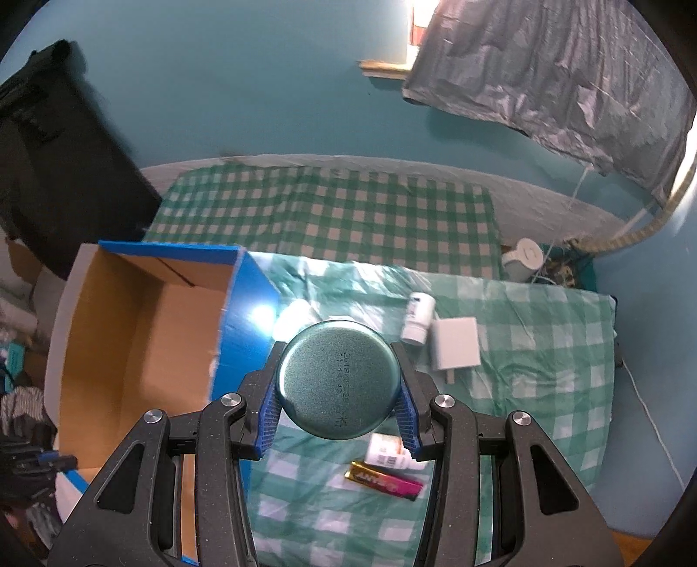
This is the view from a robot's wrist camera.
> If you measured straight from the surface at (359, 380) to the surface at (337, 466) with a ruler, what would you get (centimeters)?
Looks like 21.0 cm.
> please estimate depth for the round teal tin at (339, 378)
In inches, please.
I'd estimate 3.3 in.
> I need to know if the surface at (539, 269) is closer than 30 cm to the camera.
nope
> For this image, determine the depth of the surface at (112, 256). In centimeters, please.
25.0 cm from the camera.
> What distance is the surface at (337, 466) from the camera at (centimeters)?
That's 22.6 cm.
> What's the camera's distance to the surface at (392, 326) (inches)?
Depth: 11.0 in.
